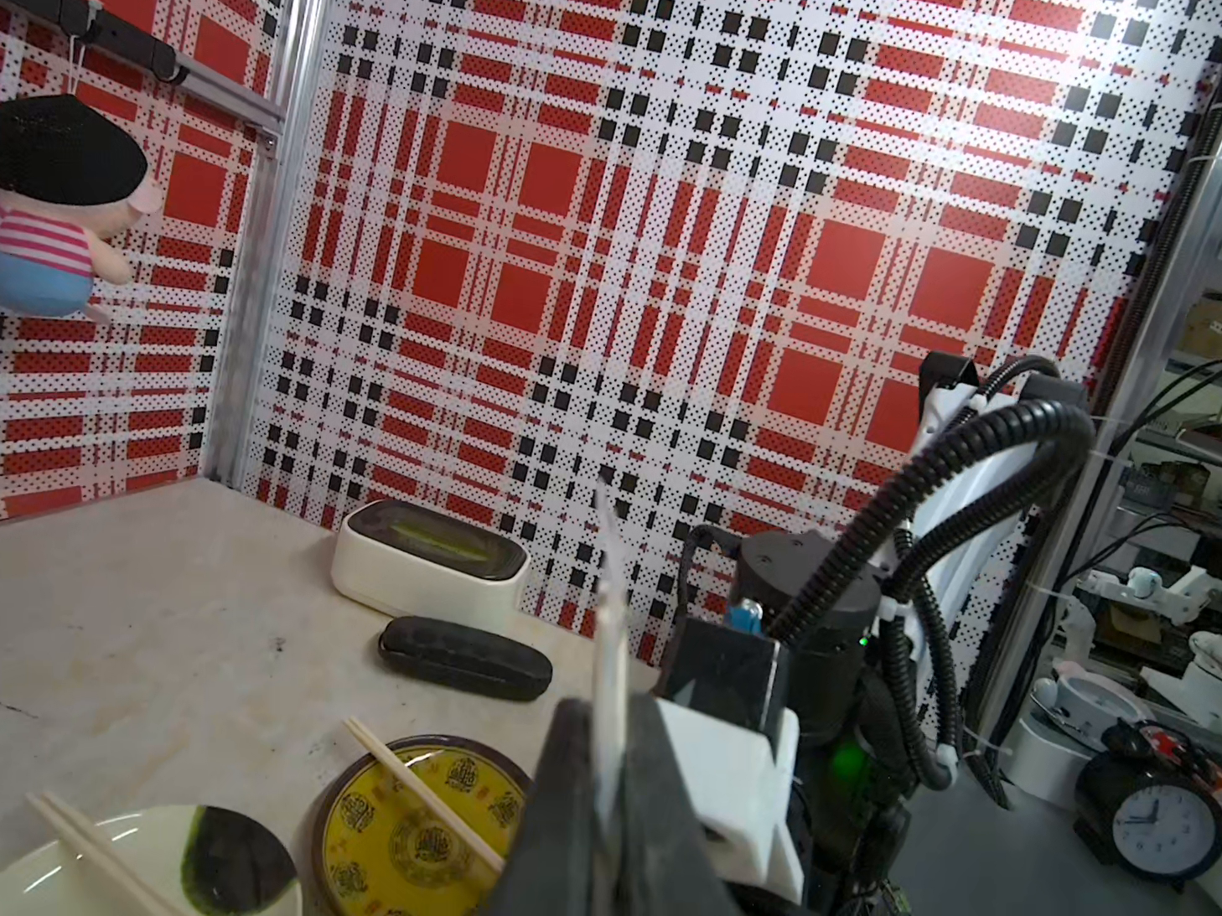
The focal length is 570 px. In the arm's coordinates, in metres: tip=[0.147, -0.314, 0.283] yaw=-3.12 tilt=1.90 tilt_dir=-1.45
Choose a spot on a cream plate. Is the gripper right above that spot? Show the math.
Cream plate: pixel (49, 882)
Where the gripper would land: (602, 727)
Error right in the image ≈ -0.211 m
Error up in the image ≈ 0.158 m, ignoring height (the point only appears below the landing spot because of the viewpoint)
Image right, in the arm's axes = (cos(yaw), sin(yaw)) = (cos(-3.12), sin(-3.12)) = (-1.000, -0.022)
Image up, in the arm's axes = (-sin(yaw), cos(yaw)) = (0.022, -1.000)
Move = error right · image right + error up · image up = -0.211 · (-1.000, -0.022) + 0.158 · (0.022, -1.000) = (0.214, -0.153) m
Target = tip + move = (0.147, -0.314) + (0.214, -0.153) = (0.361, -0.467) m
Distance to move = √(0.214² + (-0.153)²) = 0.263 m
Lined up (within 0.02 m)? 0.263 ≥ 0.02, so no
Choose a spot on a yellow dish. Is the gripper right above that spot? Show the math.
Yellow dish: pixel (395, 865)
Where the gripper would land: (602, 727)
Error right in the image ≈ -0.057 m
Error up in the image ≈ 0.217 m, ignoring height (the point only appears below the landing spot because of the viewpoint)
Image right, in the arm's axes = (cos(yaw), sin(yaw)) = (cos(-3.12), sin(-3.12)) = (-1.000, -0.022)
Image up, in the arm's axes = (-sin(yaw), cos(yaw)) = (0.022, -1.000)
Move = error right · image right + error up · image up = -0.057 · (-1.000, -0.022) + 0.217 · (0.022, -1.000) = (0.062, -0.216) m
Target = tip + move = (0.147, -0.314) + (0.062, -0.216) = (0.209, -0.530) m
Distance to move = √(0.062² + (-0.216)²) = 0.225 m
Lined up (within 0.02 m)? 0.225 ≥ 0.02, so no
